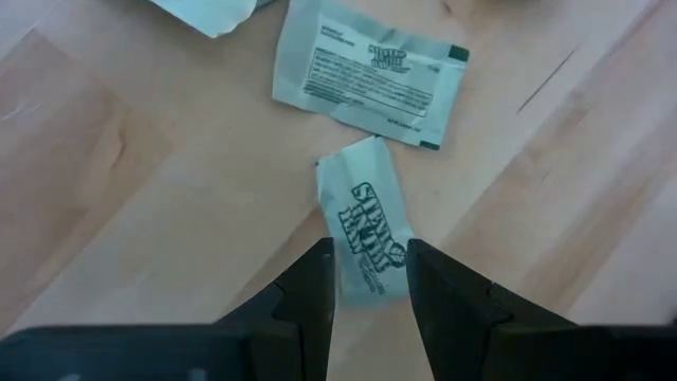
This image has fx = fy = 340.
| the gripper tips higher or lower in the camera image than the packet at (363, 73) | lower |
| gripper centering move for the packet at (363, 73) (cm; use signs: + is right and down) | -0.3, -5.4 |
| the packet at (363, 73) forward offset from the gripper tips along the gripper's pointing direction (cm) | 1.9 |
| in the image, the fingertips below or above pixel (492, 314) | above |
